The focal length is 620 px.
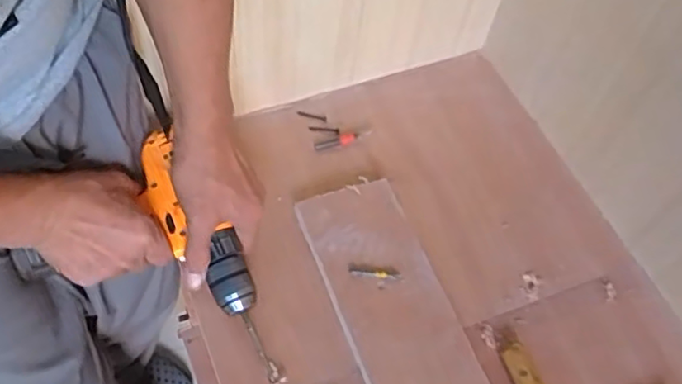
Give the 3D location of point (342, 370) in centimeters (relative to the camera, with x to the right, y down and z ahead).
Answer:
(0.0, 16.5, 55.5)

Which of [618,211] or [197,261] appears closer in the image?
[197,261]

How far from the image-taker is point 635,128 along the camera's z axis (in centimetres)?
63.0

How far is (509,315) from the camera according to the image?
604mm

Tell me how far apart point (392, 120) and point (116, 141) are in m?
0.317

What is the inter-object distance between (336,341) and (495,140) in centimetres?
31.4

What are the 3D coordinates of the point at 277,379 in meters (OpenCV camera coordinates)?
(-0.060, 0.172, 0.545)

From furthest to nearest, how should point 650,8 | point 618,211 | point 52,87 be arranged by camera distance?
1. point 618,211
2. point 650,8
3. point 52,87

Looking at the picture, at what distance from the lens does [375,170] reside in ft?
2.240

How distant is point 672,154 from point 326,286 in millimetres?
338

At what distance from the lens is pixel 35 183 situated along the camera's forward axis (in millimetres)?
464

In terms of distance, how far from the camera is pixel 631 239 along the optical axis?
0.657 m

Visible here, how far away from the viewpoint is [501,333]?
23.19 inches

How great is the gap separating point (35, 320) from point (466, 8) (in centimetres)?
56.4

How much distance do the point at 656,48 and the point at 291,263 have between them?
0.380m

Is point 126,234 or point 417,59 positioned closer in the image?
point 126,234

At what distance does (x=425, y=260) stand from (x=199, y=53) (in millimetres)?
291

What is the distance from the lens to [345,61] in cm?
71.9

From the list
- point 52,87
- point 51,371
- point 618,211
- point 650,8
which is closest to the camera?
point 52,87

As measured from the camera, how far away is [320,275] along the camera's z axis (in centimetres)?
60.8

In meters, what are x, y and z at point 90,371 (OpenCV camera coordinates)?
(-0.265, 0.189, 0.610)

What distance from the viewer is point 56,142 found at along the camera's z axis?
19.64 inches

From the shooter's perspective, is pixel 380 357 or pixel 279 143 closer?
pixel 380 357
